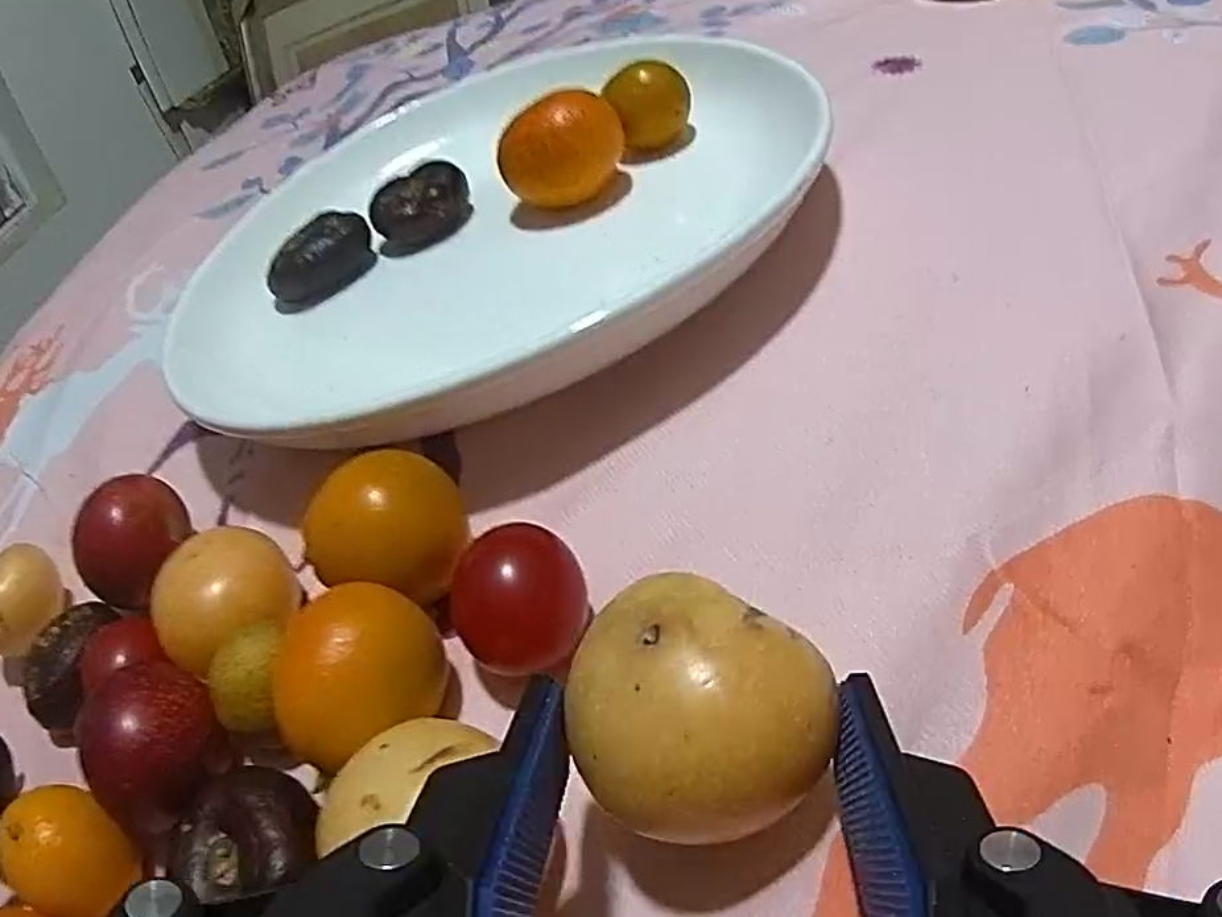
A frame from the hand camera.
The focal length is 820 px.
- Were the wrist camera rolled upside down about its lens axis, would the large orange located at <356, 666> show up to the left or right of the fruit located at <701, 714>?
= right
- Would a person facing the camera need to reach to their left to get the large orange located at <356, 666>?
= no
